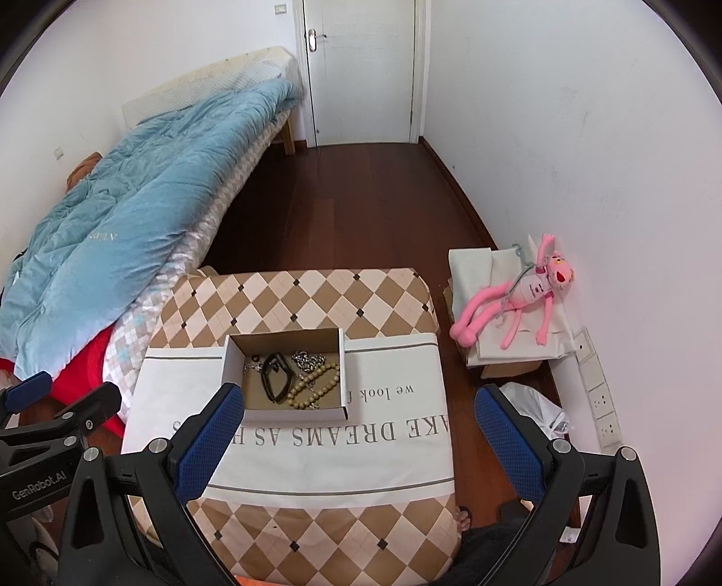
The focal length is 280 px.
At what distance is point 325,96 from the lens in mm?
1677

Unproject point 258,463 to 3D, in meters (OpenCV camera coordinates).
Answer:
(-0.148, 0.232, 0.345)

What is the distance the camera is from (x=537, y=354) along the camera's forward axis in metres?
0.69

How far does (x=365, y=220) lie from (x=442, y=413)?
46.30 inches

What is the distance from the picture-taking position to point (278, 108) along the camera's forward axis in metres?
1.31

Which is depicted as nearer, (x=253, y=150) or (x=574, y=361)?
(x=574, y=361)

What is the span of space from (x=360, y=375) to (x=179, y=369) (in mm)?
337

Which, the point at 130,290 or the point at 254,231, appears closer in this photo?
the point at 130,290

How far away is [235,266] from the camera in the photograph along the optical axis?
4.009 ft

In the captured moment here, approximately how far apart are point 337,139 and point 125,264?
6.800ft

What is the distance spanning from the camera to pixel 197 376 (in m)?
0.43

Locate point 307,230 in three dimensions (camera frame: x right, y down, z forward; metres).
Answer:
(-0.261, -0.383, 1.356)

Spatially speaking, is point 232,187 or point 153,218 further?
point 232,187

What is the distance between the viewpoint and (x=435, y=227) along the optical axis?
135.7cm

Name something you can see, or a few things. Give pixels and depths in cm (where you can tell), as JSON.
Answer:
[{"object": "beads", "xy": [316, 385], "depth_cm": 41.9}, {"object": "chain", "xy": [309, 360]}, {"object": "black band", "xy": [273, 376]}, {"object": "pink plush toy", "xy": [528, 288], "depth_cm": 73.2}]

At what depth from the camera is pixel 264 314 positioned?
1.651 ft

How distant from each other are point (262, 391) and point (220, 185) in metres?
0.71

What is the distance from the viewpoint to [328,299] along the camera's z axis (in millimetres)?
521
